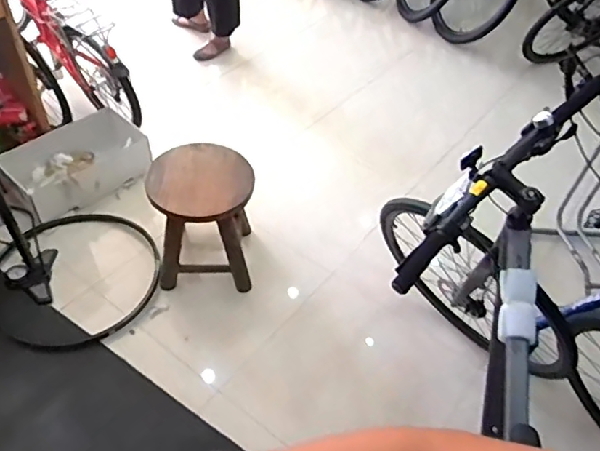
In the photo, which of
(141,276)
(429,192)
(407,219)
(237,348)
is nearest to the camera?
(407,219)

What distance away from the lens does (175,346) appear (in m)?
1.796

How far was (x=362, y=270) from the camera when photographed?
198.9 cm

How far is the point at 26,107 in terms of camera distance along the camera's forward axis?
217.0cm

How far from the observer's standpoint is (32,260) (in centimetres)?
189.2

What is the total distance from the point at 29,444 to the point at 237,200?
2.943 feet

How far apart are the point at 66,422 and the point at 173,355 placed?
36.8 cm

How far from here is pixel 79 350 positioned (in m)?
1.746

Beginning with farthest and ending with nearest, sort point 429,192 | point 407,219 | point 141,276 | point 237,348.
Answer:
point 429,192
point 141,276
point 237,348
point 407,219

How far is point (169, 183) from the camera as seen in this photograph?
5.750 ft

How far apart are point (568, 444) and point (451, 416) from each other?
38.5 cm

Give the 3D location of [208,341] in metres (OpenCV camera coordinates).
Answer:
(-0.307, 0.391, 1.817)

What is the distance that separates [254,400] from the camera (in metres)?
1.675

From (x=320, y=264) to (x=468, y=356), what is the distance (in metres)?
0.616

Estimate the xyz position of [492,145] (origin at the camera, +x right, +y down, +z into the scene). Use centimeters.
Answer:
(90.5, -37.4, 253.6)

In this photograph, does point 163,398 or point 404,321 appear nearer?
point 163,398

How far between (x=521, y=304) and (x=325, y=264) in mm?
1058

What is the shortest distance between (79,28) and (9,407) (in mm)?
1412

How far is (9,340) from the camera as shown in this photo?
1760 mm

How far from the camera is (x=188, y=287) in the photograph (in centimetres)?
198.0

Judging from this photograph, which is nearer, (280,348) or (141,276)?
(280,348)

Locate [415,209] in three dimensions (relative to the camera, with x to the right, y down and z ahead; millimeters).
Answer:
(315, -42, 1464)

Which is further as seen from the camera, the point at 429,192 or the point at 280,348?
the point at 429,192
